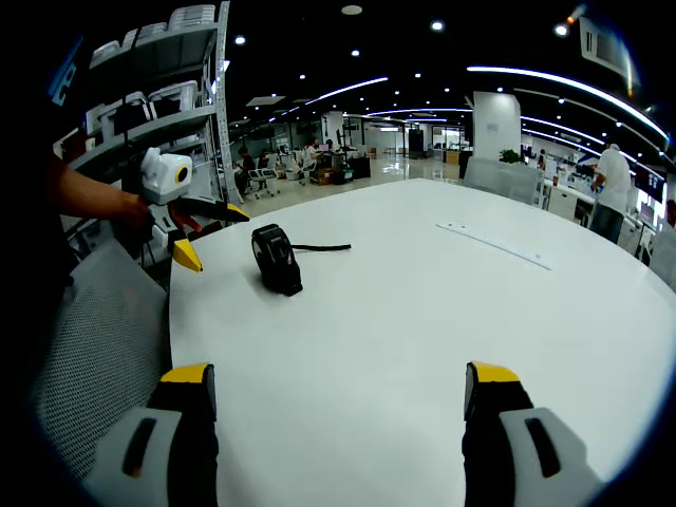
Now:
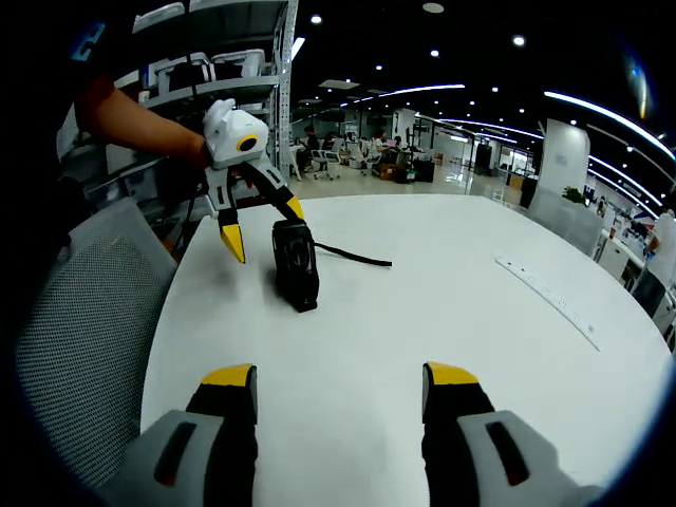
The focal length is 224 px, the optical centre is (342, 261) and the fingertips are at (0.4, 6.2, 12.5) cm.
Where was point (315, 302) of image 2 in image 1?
[300, 285]
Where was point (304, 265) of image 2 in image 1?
[286, 257]
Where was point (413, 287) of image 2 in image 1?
[373, 259]
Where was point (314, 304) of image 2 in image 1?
[300, 287]
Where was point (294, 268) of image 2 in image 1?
[278, 261]
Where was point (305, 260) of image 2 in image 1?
[286, 253]
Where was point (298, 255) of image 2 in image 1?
[280, 249]
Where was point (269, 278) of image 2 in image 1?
[255, 278]
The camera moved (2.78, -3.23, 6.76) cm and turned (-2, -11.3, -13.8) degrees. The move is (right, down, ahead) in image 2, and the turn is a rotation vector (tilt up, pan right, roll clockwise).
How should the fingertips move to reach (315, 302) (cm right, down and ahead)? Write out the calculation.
In image 1: (300, 285)
Lens distortion: small
Without the rotation = (300, 285) rotated by (2, 11.3, 13.8) degrees = (341, 272)
Disparity in y = 272 − 302 = -30 px
Pixels from centre = 272 − 261 = 11 px
Depth = (focal length × move down − pixels from centre × move ahead) / disparity = (224 × (-3.23) − 11 × 6.76) / (-30) = (-723.52 − 74.36) / (-30) = -797.88 / (-30) = 26.6 cm
Right of the camera ≈ -3.3 cm
Down from the camera ≈ 5.1 cm
Offset = (right, down, depth) − fingertips = (-3.3, 5.1, 26.6) − (0.4, 6.2, 12.5) = (-3.7, -1.1, 14.1) cm
Between the fingers? no
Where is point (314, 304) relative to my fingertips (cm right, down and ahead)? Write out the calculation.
In image 1: (300, 287)
Lens distortion: small
Without the rotation = (300, 287) rotated by (2, 11.3, 13.8) degrees = (340, 273)
Disparity in y = 273 − 304 = -31 px
Pixels from centre = 273 − 261 = 12 px
Depth = (focal length × move down − pixels from centre × move ahead) / disparity = (224 × (-3.23) − 12 × 6.76) / (-31) = (-723.52 − 81.12) / (-31) = -804.64 / (-31) = 26.0 cm
Right of the camera ≈ -3.3 cm
Down from the camera ≈ 5.2 cm
Offset = (right, down, depth) − fingertips = (-3.3, 5.2, 26.0) − (0.4, 6.2, 12.5) = (-3.7, -1.0, 13.5) cm
Between the fingers? no
